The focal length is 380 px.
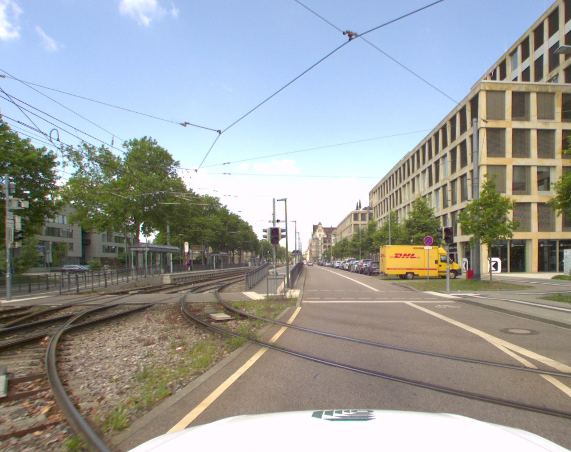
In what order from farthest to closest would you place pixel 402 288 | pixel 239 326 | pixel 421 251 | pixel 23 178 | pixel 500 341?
pixel 23 178 → pixel 421 251 → pixel 402 288 → pixel 239 326 → pixel 500 341

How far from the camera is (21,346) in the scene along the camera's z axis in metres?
8.45

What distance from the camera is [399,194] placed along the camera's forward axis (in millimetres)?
68854

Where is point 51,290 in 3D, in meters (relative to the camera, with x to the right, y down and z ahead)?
(-12.52, 3.62, 22.45)

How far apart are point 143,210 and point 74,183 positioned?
27.0 ft

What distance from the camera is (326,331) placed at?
24.0ft

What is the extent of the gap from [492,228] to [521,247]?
85.3 feet

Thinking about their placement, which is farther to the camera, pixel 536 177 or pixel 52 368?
pixel 536 177

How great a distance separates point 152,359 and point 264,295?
902 cm

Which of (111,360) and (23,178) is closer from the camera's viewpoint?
(111,360)

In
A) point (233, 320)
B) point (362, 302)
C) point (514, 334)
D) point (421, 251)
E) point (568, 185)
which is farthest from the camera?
point (421, 251)

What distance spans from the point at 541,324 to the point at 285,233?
11.7m

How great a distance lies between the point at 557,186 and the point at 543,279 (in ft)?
34.0

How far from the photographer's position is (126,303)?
594 inches

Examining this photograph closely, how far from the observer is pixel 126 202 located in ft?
168

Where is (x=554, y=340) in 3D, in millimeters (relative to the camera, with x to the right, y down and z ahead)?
(4589, 1910, 5704)

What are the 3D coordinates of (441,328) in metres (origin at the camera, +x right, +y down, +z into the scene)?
(3.17, 2.05, 7.12)

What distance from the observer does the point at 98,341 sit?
27.7ft

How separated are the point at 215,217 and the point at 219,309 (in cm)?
7184

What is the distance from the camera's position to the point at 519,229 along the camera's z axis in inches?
1392

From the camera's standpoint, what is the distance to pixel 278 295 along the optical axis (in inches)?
594

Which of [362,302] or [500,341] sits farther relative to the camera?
[362,302]

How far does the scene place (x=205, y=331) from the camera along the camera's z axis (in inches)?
301
